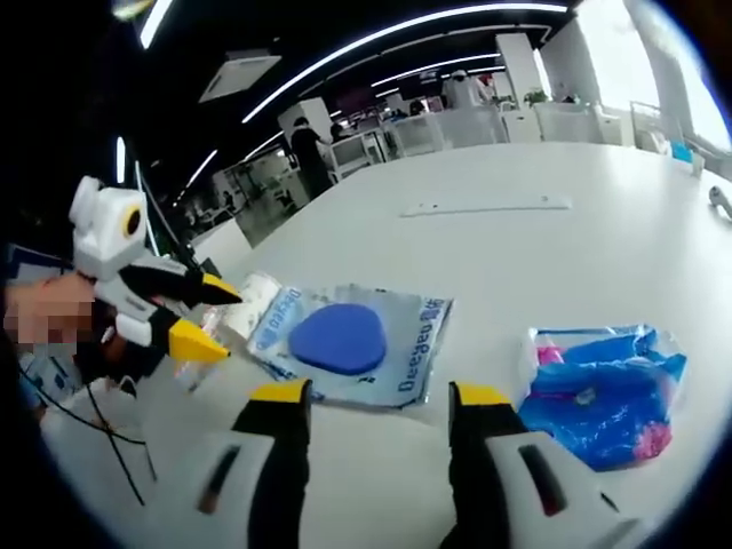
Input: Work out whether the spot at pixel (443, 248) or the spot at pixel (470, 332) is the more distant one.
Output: the spot at pixel (443, 248)
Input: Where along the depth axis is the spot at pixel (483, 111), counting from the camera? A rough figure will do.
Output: 102 cm
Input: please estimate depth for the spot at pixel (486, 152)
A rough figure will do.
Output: 63 cm
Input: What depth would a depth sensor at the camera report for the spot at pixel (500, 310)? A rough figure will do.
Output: 19 cm
